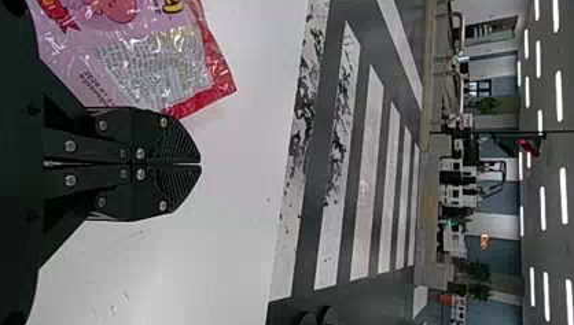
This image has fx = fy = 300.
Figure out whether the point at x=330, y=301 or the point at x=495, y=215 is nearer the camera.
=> the point at x=330, y=301
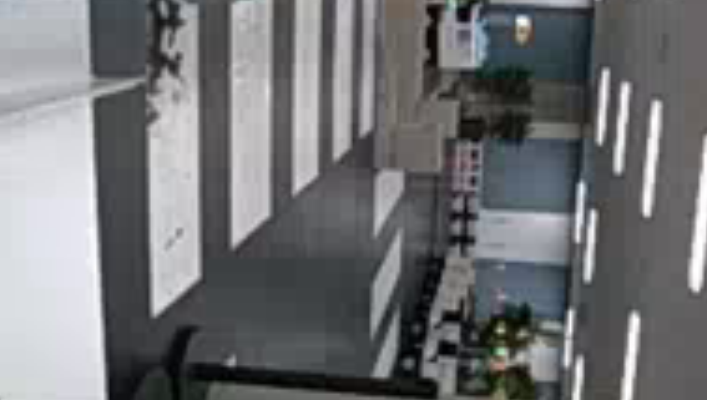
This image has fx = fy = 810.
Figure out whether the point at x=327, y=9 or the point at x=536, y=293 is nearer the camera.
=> the point at x=327, y=9
